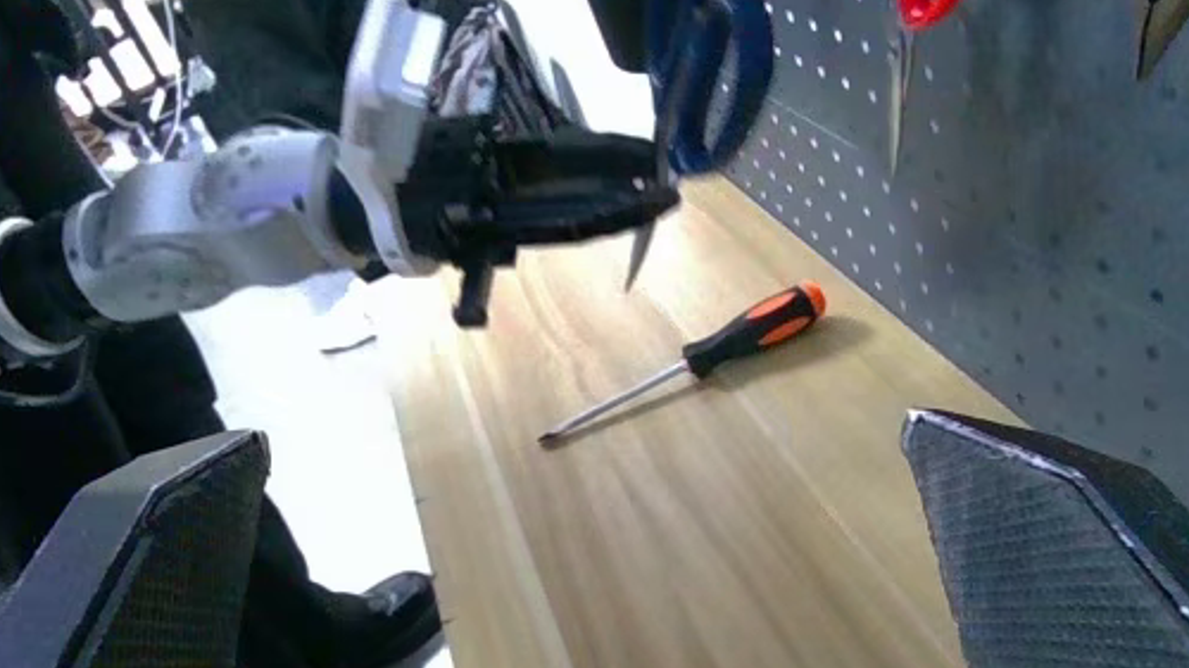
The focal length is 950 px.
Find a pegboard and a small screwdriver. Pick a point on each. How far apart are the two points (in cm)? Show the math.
Pegboard: at (1073, 224), depth ≈ 34.3 cm
Small screwdriver: at (793, 310), depth ≈ 52.8 cm
Offset across the image ≈ 5.0 cm
Depth offset = 52.8 - 34.3 = 18.5 cm
Total distance = √(offset across the image² + depth offset²) = √(5.0² + 18.5²) = 19.2 cm
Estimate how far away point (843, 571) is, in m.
0.40
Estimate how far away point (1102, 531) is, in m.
0.07
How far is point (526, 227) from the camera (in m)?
0.38
